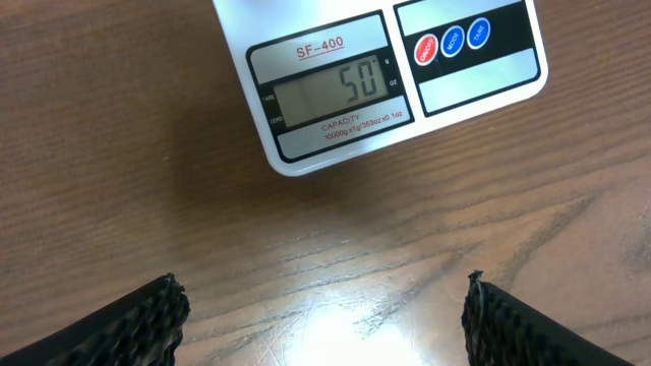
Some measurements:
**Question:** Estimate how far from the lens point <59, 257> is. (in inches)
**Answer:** 6.1 inches

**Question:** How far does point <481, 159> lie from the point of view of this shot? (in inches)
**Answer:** 7.0 inches

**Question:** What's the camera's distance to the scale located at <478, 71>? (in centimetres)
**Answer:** 16.4 centimetres

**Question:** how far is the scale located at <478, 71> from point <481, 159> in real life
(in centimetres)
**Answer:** 4.6 centimetres

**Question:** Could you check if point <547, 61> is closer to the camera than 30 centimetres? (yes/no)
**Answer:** Yes

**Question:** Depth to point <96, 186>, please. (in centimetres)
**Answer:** 15.7 centimetres

